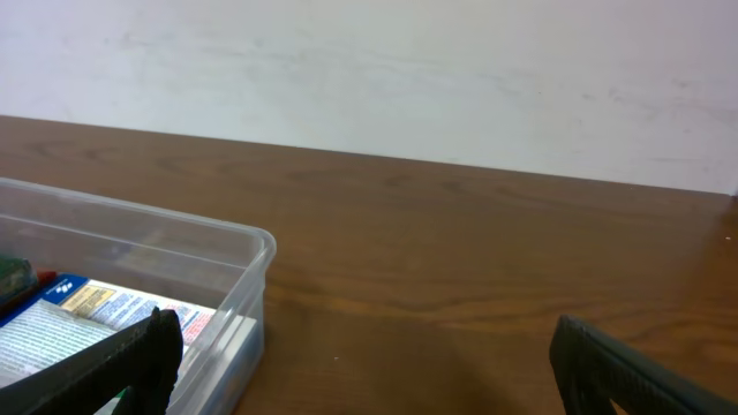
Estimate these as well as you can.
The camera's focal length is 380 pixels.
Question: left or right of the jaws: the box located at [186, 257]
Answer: left

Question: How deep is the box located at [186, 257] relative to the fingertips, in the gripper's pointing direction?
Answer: about 15.8 cm

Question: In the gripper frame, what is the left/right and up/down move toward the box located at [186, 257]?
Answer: left 13.2 cm, then down 7.6 cm

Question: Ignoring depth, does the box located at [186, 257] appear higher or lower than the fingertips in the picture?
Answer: higher

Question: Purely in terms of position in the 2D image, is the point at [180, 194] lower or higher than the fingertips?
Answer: higher

